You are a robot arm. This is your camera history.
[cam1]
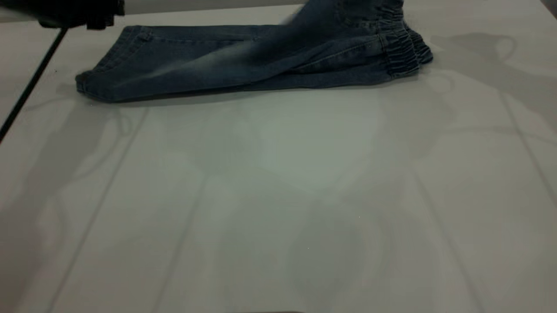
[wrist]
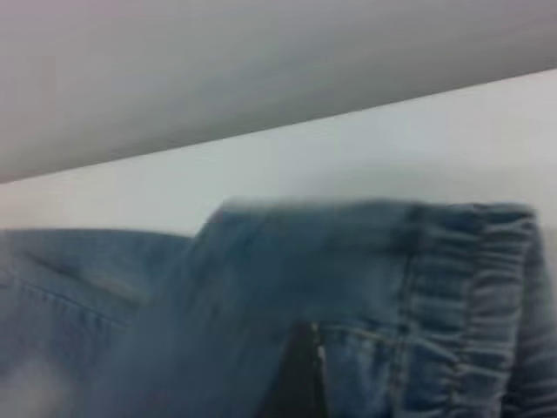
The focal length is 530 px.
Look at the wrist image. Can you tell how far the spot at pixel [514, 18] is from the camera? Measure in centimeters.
35.5 cm
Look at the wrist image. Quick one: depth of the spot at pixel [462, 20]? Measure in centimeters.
36.1 cm
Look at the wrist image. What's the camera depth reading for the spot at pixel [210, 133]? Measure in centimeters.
51.2 cm
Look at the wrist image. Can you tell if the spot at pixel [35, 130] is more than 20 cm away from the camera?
yes
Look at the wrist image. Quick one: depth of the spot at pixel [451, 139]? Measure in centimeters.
27.3 cm
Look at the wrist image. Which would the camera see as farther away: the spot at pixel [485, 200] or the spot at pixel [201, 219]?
the spot at pixel [201, 219]
